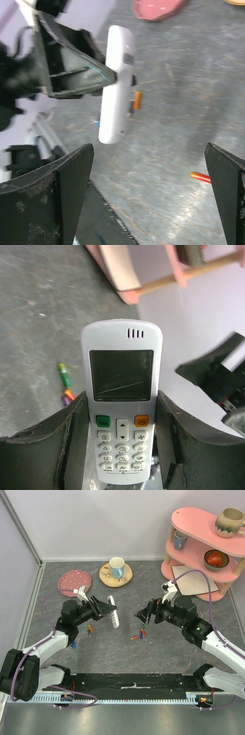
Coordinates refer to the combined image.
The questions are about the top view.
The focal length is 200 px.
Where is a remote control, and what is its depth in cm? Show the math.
Position in the image: (116, 87)
Edge pixels: (112, 143), (123, 28)
Apparent size = sqrt((123 - 112)**2 + (143 - 28)**2) = 116 px
Real size ~ 13.6 cm
Depth = focal length * real size / apparent size = 200 * 13.6 / 116 = 23.4 cm
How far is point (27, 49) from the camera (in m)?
0.615
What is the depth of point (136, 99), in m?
0.466
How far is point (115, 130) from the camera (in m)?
0.244
